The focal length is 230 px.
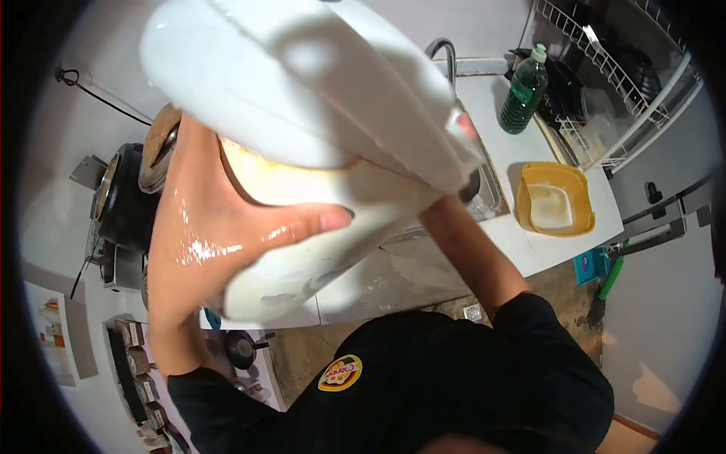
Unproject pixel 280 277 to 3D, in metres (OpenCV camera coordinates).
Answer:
(-0.073, 0.043, 0.168)

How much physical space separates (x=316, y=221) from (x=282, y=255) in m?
0.06

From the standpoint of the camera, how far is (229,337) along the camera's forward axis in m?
1.21

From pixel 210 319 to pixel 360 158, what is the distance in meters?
0.66

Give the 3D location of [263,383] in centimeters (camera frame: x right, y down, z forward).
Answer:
(-71.6, 105.2, 112.5)

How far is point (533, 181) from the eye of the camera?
1.434ft

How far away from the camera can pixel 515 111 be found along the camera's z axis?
0.41 meters

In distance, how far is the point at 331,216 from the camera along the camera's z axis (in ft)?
0.36

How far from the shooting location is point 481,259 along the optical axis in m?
0.27

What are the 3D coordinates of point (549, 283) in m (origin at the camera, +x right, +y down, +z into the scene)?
(1.146, 0.396, 1.152)

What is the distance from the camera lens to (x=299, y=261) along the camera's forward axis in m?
0.15

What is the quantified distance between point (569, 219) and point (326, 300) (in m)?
0.59

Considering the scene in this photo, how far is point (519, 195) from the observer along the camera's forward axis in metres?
0.42

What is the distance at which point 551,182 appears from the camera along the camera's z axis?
420mm

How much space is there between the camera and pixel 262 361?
3.824 feet
